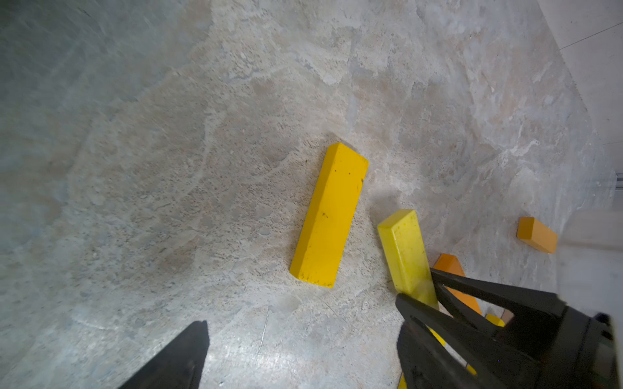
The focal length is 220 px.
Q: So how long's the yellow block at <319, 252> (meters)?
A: 0.086m.
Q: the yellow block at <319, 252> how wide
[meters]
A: About 0.031m, judging by the image.
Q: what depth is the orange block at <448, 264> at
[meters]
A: 0.206m.
